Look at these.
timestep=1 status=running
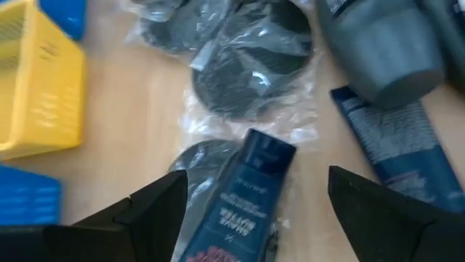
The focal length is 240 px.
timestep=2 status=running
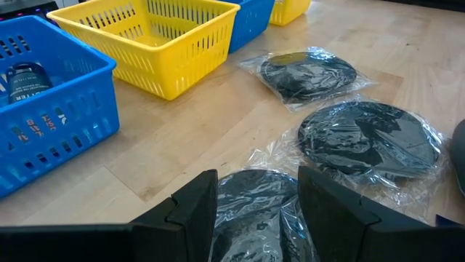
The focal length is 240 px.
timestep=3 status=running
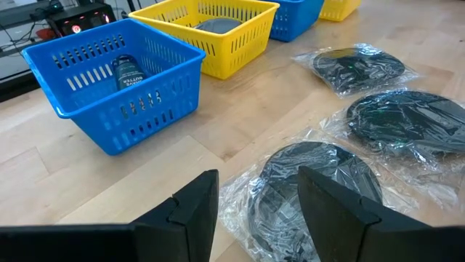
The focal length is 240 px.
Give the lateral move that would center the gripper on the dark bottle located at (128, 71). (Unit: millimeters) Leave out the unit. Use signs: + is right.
-123

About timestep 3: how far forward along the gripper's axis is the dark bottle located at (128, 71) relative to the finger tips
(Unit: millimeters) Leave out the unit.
159

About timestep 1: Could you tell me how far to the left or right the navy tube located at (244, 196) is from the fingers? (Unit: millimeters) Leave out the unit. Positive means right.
-5

